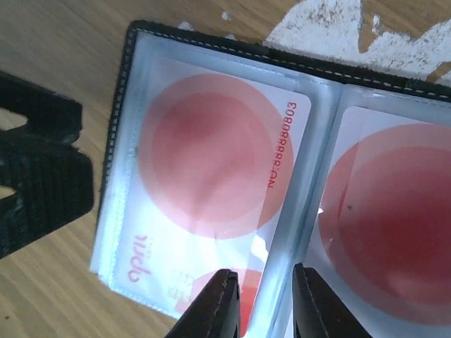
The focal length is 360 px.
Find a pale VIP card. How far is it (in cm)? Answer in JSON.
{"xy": [220, 141], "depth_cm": 11.3}
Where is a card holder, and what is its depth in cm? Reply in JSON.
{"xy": [256, 158], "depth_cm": 11.0}
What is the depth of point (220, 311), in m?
0.07
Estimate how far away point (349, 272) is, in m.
0.10
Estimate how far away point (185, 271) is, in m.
0.12
